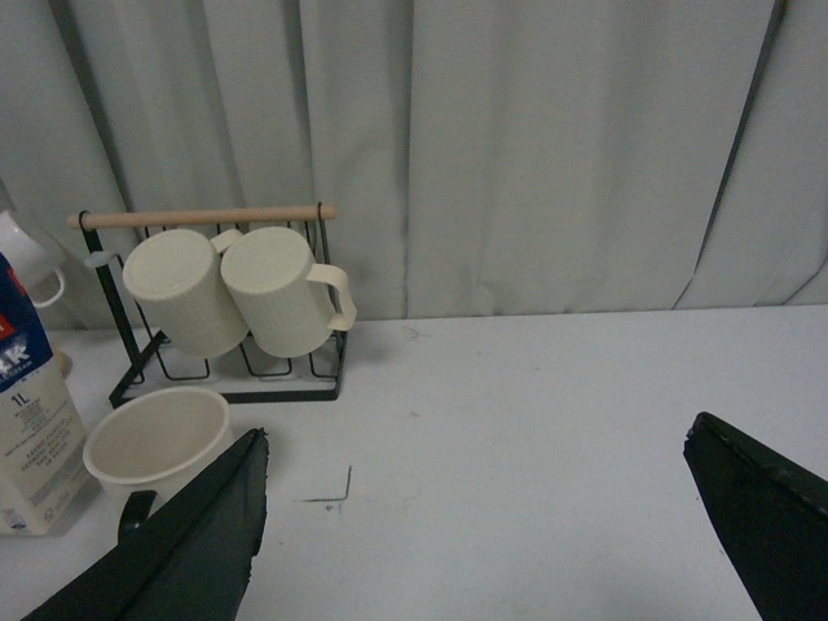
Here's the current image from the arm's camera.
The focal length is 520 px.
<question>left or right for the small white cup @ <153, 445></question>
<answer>Should be left.</answer>
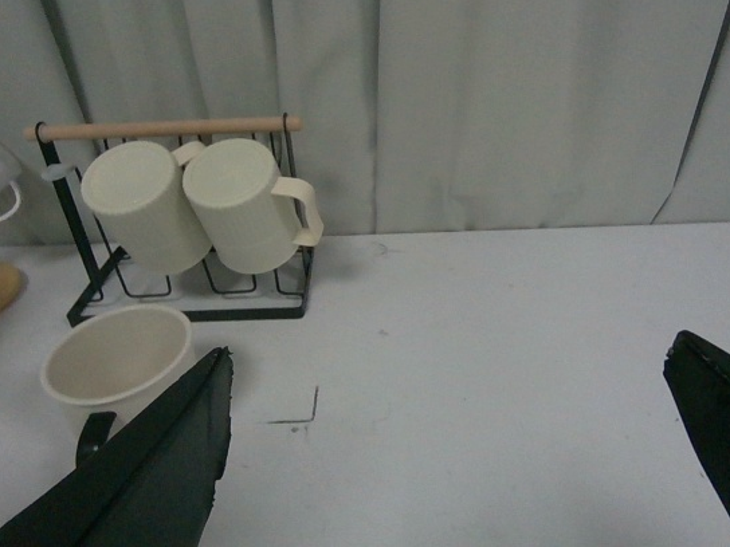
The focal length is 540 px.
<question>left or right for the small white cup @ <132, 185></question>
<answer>Should be left.</answer>
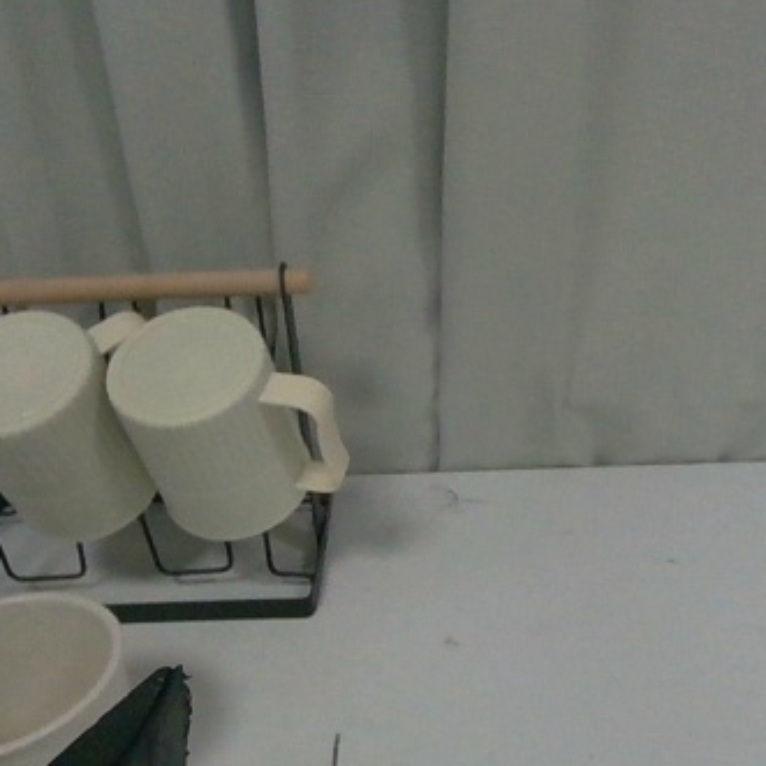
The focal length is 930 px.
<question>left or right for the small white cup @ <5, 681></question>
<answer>Should be left.</answer>
